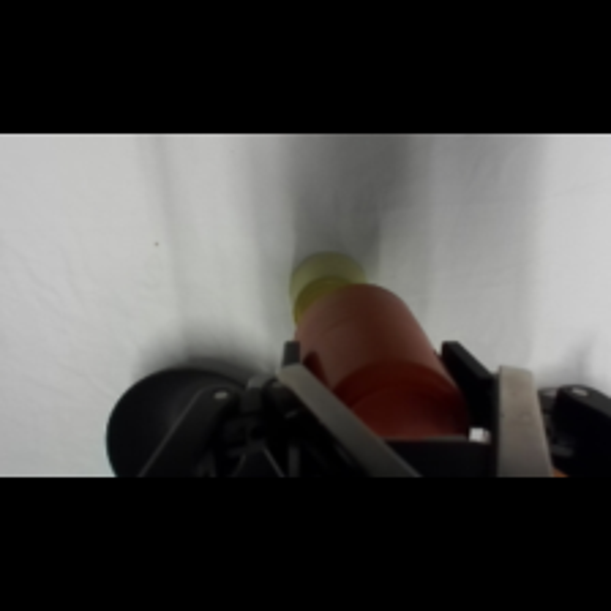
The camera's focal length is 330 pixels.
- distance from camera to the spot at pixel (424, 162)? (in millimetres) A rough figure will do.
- approximately 297 mm
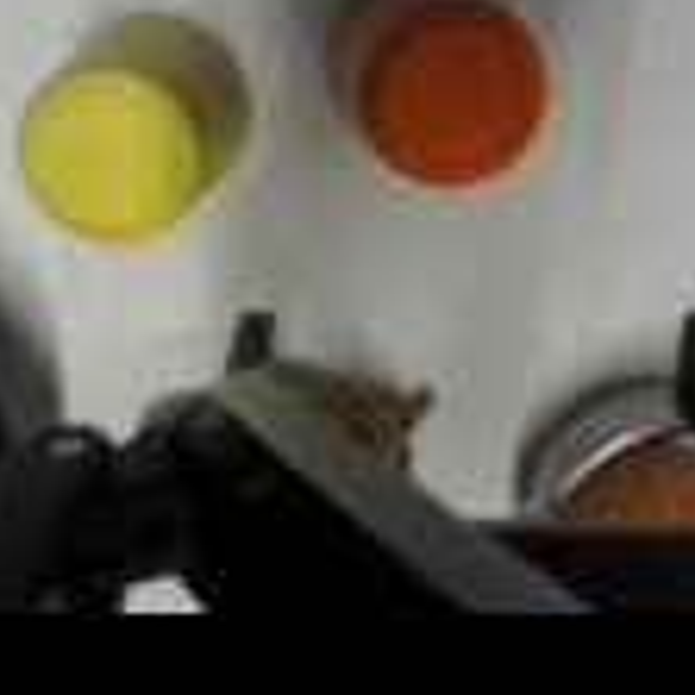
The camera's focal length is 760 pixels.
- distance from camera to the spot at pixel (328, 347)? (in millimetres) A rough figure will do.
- approximately 349 mm
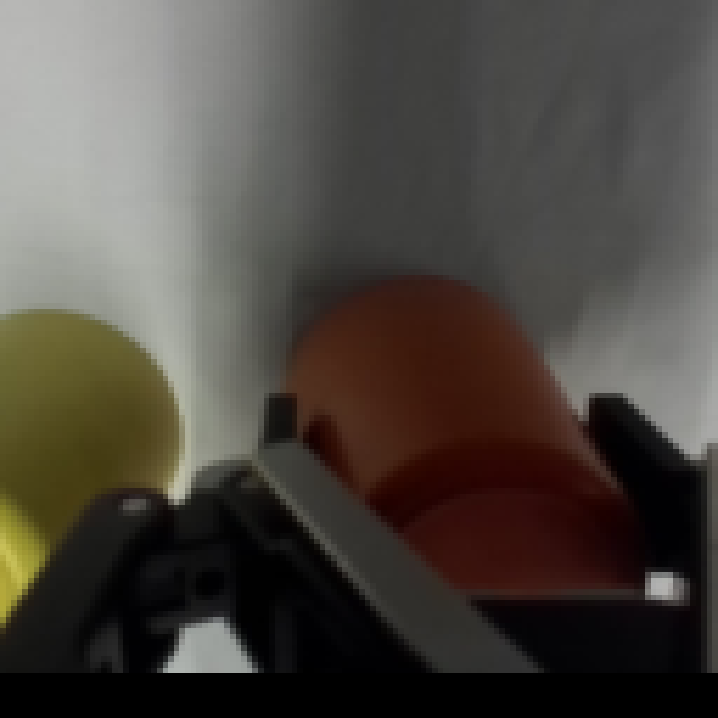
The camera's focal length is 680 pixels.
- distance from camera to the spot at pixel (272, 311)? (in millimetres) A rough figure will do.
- approximately 195 mm
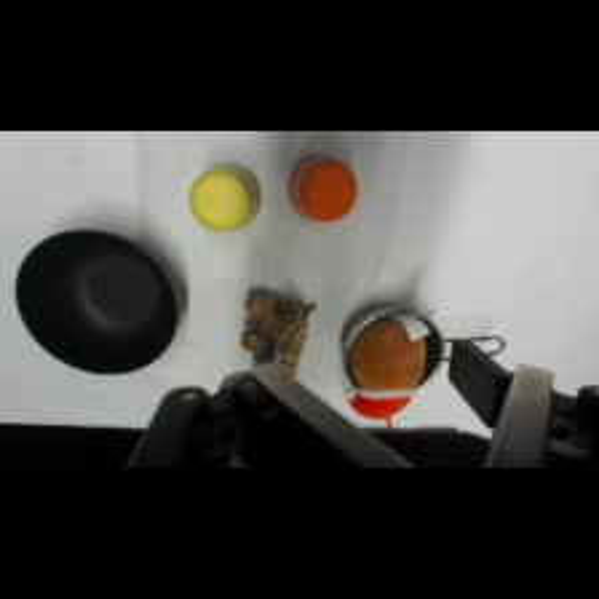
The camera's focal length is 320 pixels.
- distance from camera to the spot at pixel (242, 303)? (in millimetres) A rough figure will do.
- approximately 442 mm
